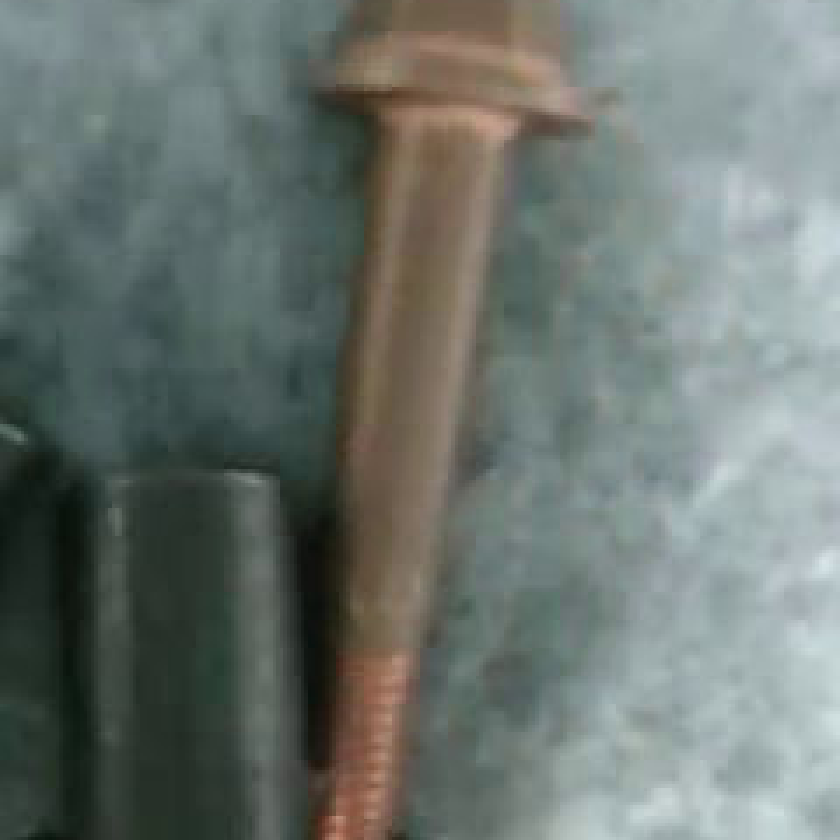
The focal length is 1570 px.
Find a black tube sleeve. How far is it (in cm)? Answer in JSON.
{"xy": [187, 708], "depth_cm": 10.7}
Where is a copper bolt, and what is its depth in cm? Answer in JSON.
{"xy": [414, 348], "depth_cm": 11.5}
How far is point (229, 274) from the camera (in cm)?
12.1
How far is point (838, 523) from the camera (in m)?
0.126
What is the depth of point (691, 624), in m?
0.126
